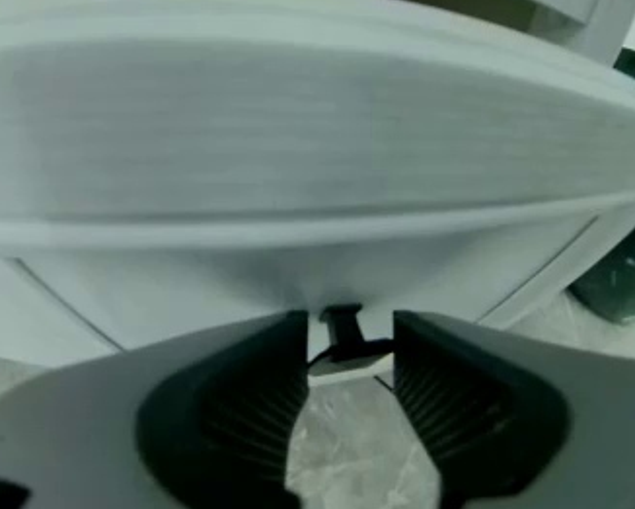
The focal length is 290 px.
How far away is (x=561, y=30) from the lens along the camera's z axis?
0.384ft

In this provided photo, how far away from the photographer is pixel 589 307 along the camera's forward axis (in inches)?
29.50

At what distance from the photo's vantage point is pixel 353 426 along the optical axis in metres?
0.554

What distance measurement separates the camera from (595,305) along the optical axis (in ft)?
2.395

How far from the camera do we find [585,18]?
0.316 ft

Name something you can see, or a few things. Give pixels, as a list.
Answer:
- small knob (351, 346)

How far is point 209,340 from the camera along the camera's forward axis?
0.279 feet

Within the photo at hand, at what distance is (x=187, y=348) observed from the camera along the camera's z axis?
79 mm

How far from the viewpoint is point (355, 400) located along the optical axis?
57.1 cm
